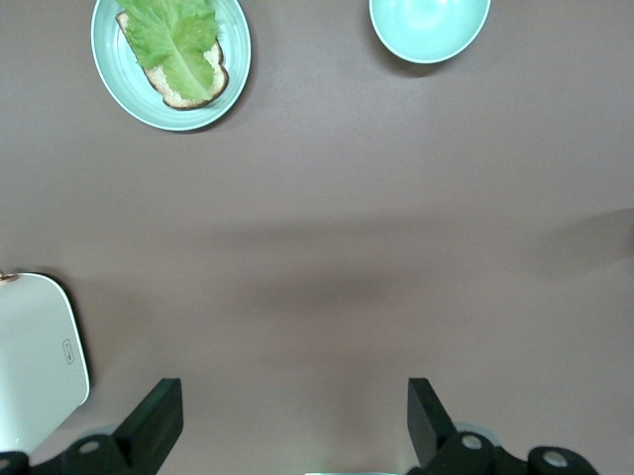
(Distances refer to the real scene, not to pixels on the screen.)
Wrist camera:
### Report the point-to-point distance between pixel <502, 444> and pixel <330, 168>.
536 millimetres

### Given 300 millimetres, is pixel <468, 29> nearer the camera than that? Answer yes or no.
no

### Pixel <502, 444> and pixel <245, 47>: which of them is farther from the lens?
pixel <502, 444>

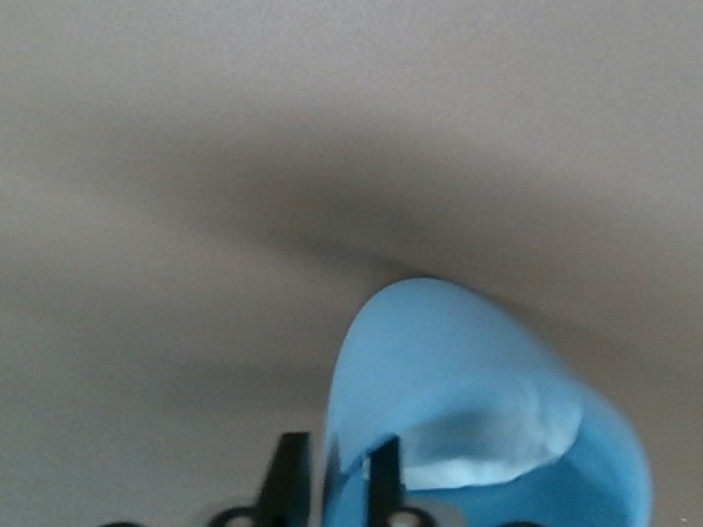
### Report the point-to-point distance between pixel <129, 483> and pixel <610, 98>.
237 millimetres

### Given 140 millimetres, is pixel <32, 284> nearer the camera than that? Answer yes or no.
no

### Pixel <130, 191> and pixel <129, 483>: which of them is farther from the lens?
pixel <129, 483>

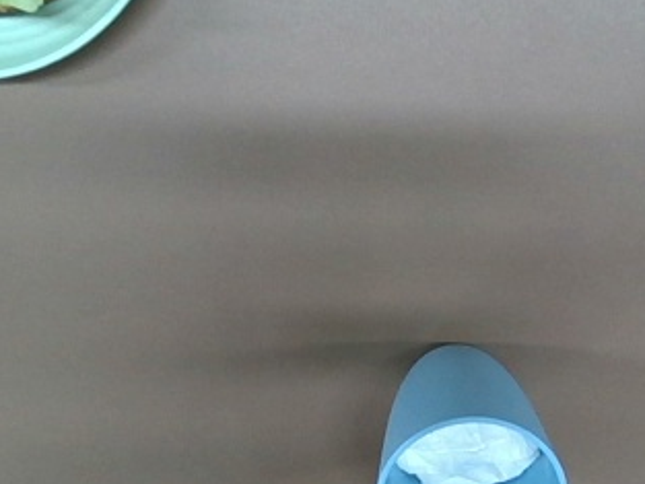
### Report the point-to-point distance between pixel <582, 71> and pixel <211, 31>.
173 millimetres

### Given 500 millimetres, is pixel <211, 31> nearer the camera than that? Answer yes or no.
yes

